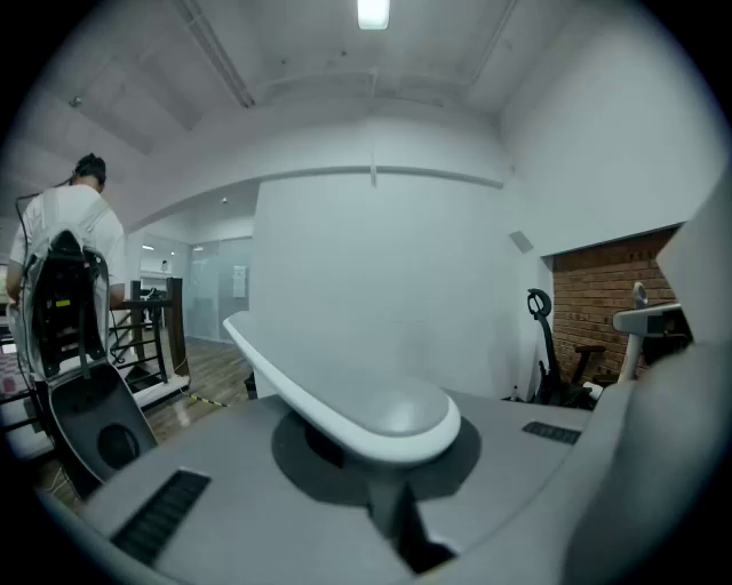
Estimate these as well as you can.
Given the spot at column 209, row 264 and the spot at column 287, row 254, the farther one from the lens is the spot at column 209, row 264.
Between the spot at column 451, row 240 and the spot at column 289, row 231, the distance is 126 cm.
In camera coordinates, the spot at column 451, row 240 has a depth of 125 cm.
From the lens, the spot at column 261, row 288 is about 122 cm away.
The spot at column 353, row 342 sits 123 cm from the camera.
